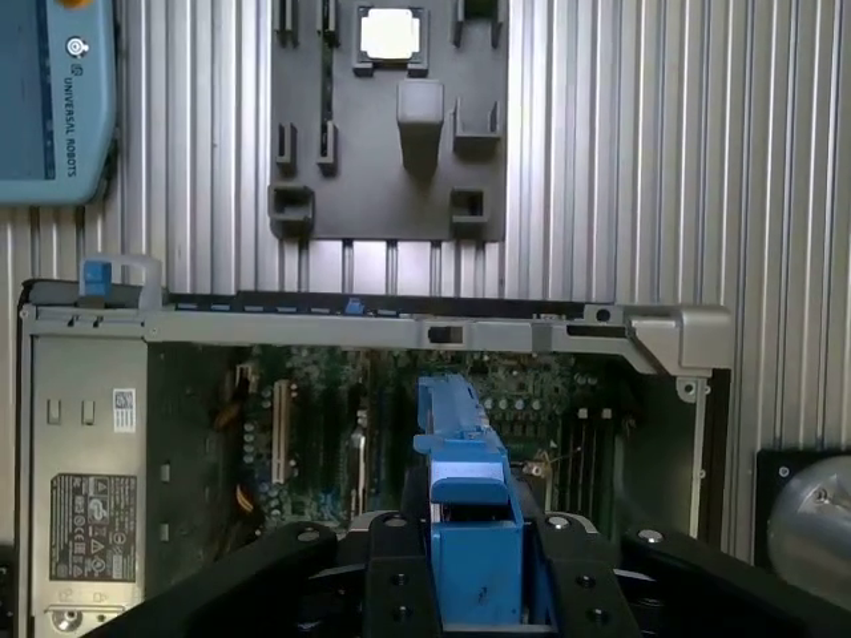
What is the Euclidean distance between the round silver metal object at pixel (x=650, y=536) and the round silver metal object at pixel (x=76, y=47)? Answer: A straight line from the round silver metal object at pixel (x=650, y=536) to the round silver metal object at pixel (x=76, y=47) would be 52.2 centimetres long.
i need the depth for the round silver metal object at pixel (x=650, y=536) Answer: The round silver metal object at pixel (x=650, y=536) appears at a camera distance of 10.0 centimetres.
